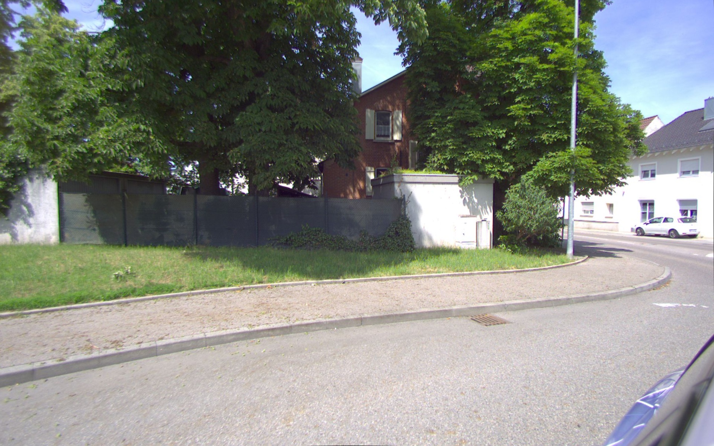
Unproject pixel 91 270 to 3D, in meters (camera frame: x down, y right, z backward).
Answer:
(0.87, -4.60, -6.51)

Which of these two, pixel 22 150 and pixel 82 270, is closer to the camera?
pixel 82 270

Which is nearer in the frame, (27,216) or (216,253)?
(216,253)

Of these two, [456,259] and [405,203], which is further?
[405,203]

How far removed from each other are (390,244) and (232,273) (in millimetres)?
4919

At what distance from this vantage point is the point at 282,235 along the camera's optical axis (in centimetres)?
1068

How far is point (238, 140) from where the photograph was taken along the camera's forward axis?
9926 mm

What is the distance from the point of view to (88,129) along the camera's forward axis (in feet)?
28.3

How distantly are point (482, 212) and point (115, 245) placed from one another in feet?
37.0

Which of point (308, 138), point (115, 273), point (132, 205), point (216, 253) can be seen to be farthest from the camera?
point (132, 205)

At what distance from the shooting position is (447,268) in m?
8.15

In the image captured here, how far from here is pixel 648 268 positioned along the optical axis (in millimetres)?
9447

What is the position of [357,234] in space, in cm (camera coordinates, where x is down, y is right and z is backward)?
(44, 16, -1066)

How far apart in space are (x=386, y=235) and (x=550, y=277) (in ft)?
14.0

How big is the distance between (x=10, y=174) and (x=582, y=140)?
55.1 feet

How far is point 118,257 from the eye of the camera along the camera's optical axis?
7.82 metres

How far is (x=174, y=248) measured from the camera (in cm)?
999

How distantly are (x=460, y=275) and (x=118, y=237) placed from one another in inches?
381

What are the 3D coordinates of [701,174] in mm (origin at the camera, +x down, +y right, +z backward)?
(-2906, 23717, -25076)

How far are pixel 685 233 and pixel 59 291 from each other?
34.8 m

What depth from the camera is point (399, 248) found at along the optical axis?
10.4 m

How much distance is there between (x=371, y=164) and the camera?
19.9m

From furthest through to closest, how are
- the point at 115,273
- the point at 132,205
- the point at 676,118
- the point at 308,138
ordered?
1. the point at 676,118
2. the point at 132,205
3. the point at 308,138
4. the point at 115,273
